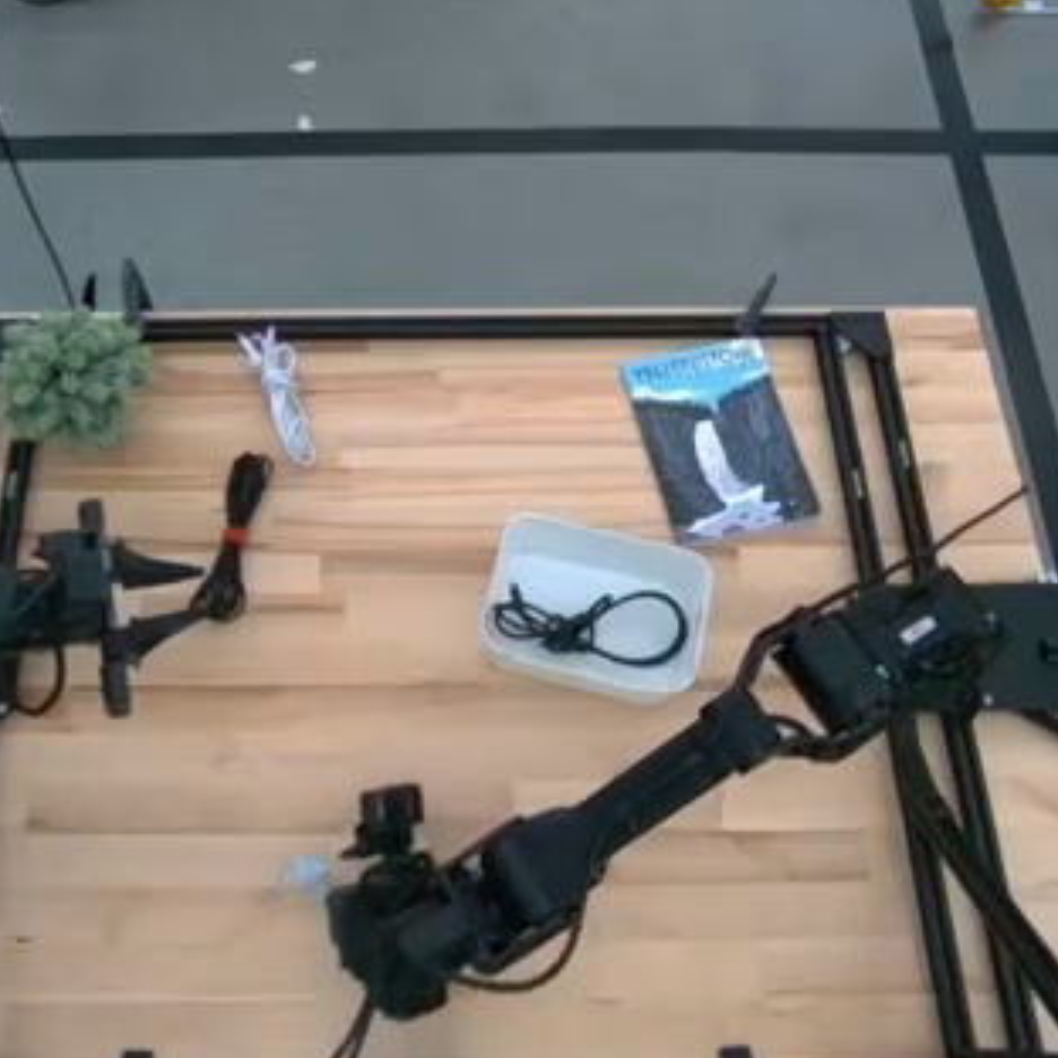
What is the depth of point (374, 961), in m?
0.744
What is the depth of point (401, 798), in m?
0.883
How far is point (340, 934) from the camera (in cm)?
81.2
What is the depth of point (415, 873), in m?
0.852
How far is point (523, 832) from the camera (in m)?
0.743
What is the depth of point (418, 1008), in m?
0.854
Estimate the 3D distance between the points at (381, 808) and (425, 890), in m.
0.076
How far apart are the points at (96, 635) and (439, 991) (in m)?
0.401
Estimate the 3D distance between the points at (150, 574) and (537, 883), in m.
0.417
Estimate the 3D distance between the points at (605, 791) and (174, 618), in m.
0.390
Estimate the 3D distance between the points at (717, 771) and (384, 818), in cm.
29.6
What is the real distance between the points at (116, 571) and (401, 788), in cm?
30.2
